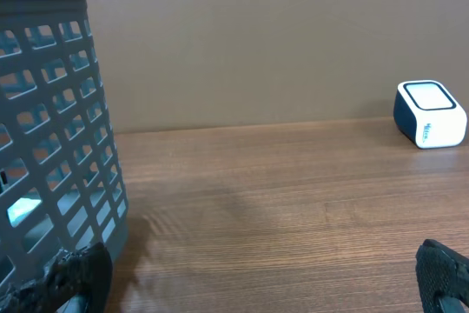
Q1. How far ahead of the fingertips is the plastic basket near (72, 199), measured along the gripper's pointing direction?
A1. The gripper's remaining advance to be level with the plastic basket is 11.8 cm.

Q2. am i left of the plastic basket
A2. No.

